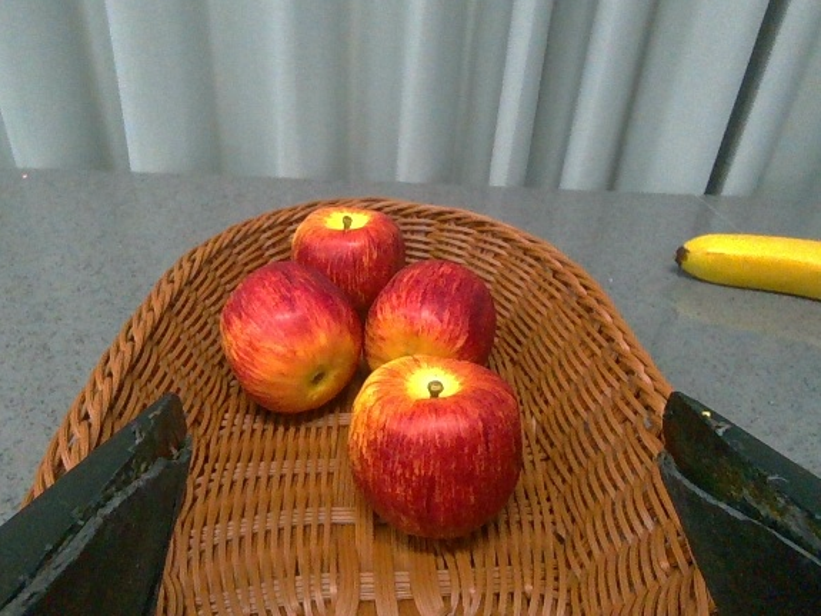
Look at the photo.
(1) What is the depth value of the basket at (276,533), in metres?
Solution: 0.234 metres.
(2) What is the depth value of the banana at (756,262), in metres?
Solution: 0.425 metres.
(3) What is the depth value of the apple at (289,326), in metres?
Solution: 0.262 metres.
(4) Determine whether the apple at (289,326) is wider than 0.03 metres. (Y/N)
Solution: Y.
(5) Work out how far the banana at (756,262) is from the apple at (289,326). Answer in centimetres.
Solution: 36.9 centimetres.
